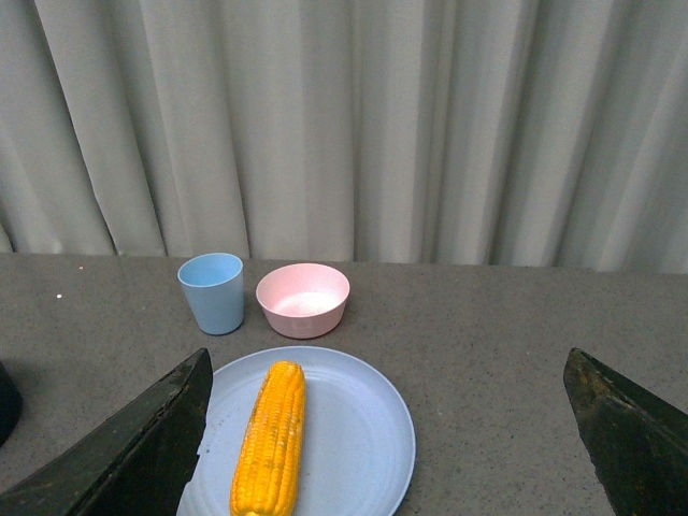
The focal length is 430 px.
Does the end effector have to travel left to line up with the corn? (yes/no)
Answer: Yes.
wrist view, fingers at the corn, up or down?
Answer: down
Is the corn still farther away than 5.9 inches along the line the tool tip is pointing? (yes/no)
Answer: No.
